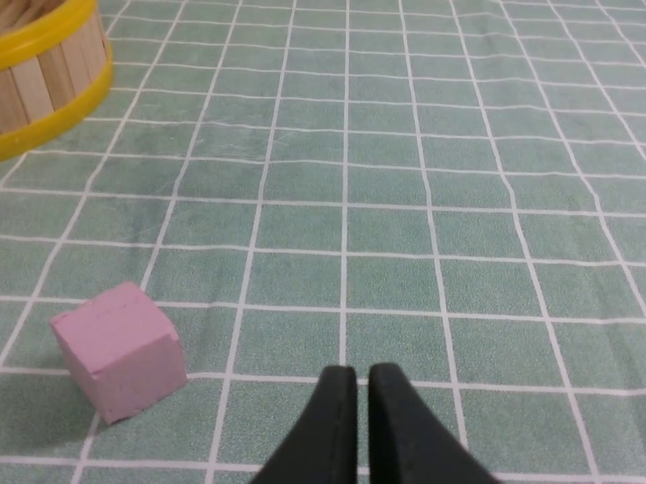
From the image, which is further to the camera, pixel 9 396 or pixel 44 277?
pixel 44 277

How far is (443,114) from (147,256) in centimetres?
22.8

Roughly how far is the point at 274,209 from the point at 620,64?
1.078ft

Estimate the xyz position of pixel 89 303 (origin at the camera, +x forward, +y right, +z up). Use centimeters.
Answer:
(24.0, -9.1, -2.4)

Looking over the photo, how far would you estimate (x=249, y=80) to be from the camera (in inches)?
18.00

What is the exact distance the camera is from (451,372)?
0.261m

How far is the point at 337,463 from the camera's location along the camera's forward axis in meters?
0.081

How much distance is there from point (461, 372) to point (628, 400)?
69 mm

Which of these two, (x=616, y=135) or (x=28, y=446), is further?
(x=616, y=135)

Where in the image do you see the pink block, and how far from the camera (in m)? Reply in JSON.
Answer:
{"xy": [118, 351], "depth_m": 0.223}

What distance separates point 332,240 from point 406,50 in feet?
0.804

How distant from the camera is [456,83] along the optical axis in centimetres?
46.1

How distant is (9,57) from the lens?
347 mm

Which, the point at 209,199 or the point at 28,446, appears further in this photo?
the point at 209,199

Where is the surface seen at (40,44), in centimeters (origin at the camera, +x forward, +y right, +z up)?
(36.0, -16.3, 11.4)

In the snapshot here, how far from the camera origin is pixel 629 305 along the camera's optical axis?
293mm

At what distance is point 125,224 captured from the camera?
0.331m

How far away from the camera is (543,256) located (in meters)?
0.319
